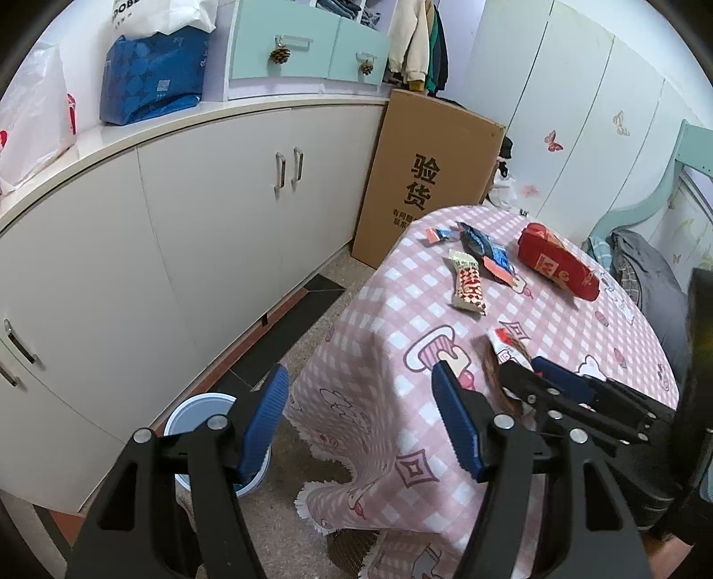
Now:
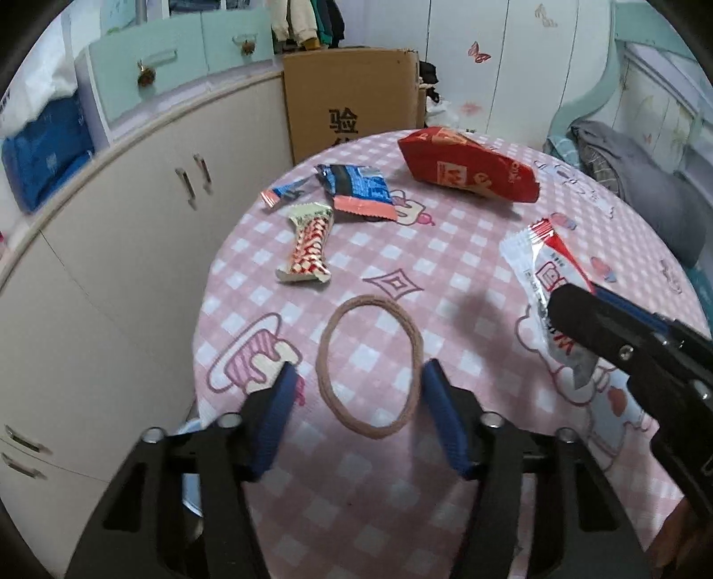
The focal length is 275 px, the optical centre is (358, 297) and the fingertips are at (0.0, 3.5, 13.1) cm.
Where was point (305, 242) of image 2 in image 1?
[469, 283]
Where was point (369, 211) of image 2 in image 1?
[499, 275]
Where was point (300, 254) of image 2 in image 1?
[467, 291]
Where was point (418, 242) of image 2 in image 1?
[525, 307]
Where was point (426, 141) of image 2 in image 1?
[543, 239]
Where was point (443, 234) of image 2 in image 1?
[537, 307]
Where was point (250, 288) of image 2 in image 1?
[427, 301]
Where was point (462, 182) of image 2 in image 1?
[550, 273]
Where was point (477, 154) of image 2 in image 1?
[569, 259]
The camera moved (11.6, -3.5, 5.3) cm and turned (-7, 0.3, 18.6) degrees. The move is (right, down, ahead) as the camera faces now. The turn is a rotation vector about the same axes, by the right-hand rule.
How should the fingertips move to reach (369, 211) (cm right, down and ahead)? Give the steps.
Same point in image 1: (499, 275)
Lens distortion: too large to triangulate
Estimated depth ≈ 19.2 cm
Right of the camera ≈ 0.8 cm
Down from the camera ≈ -6.2 cm
Offset = (right, down, depth) − fingertips = (0.8, -6.2, 19.2) − (0.0, 3.5, 13.1) = (0.8, -9.7, 6.1) cm
Is that point where the fingertips would close? no
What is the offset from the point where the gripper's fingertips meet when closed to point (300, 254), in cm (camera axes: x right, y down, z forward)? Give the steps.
Same point in image 1: (467, 291)
Lens distortion: small
Corrected for the turn = (467, 291) rotated by (7, -0.3, -18.6) degrees = (454, 223)
Parallax in x = 454 − 300 = 154 px
Pixels from centre = 454 − 358 = 96 px
Depth = (focal length × move right − pixels from centre × move ahead) / parallax = (275 × 11.6 − 96 × 5.3) / 154 = (3190 − 508.8) / 154 = 2681.2 / 154 = 17.4 cm
Right of the camera = (x − centre x) × depth / focal length = (300 − 358) × 17.4 / 275 = -3.7 cm
Down from the camera = (y − centre y) × depth / focal length = (254 − 297) × 17.4 / 275 = -2.7 cm
Offset = (right, down, depth) − fingertips = (-3.7, -2.7, 17.4) − (0.0, 3.5, 13.1) = (-3.7, -6.2, 4.3) cm
Is that point where the fingertips would close? no
